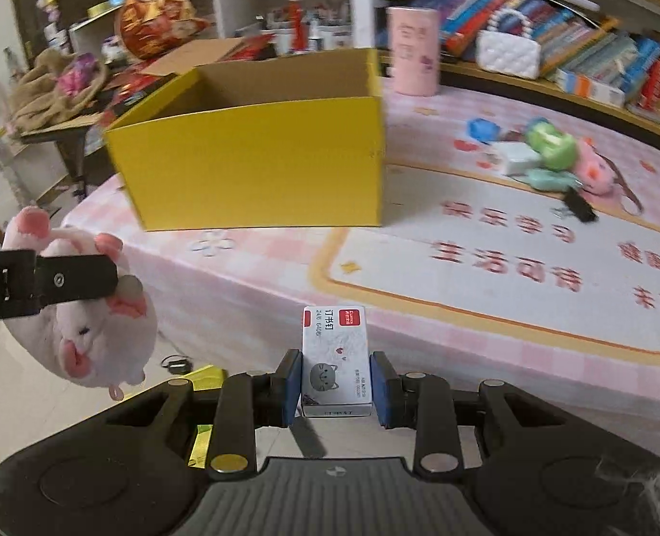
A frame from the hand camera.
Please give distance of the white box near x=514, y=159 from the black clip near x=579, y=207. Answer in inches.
3.7
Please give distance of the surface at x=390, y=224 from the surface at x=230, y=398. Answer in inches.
10.1
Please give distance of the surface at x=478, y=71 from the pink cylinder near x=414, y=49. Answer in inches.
6.7
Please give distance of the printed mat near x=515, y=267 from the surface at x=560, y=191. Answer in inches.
6.2
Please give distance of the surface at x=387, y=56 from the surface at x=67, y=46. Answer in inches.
71.4
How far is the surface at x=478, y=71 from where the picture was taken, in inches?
23.1
